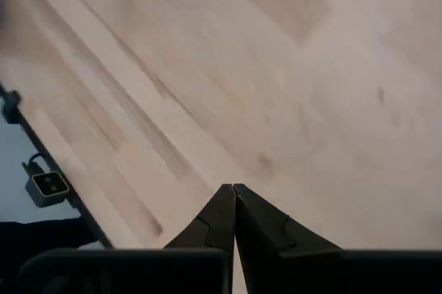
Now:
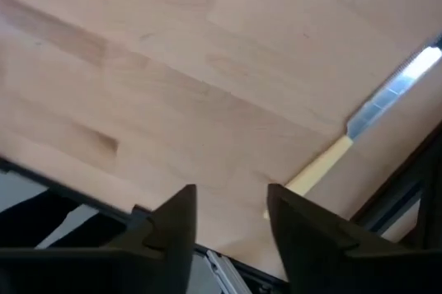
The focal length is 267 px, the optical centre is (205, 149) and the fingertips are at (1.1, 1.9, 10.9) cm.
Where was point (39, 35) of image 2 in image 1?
[151, 142]
